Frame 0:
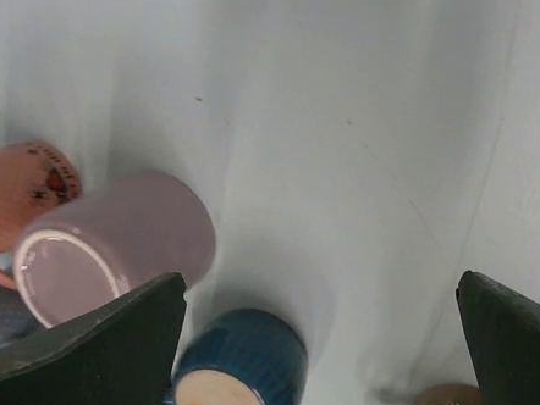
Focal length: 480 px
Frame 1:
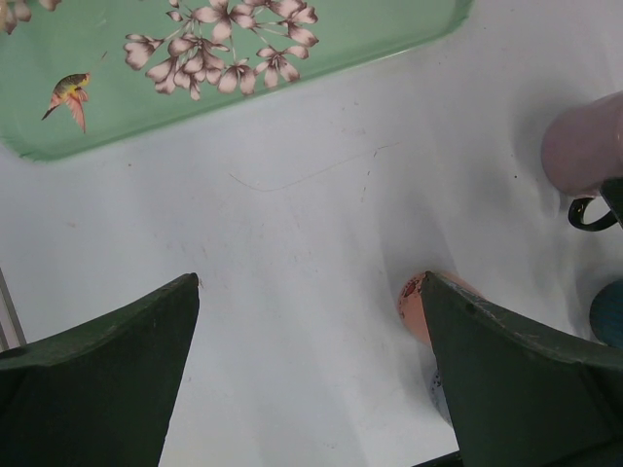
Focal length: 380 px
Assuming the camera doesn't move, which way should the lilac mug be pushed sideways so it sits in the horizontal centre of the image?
left
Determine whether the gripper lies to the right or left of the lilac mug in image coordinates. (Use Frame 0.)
right
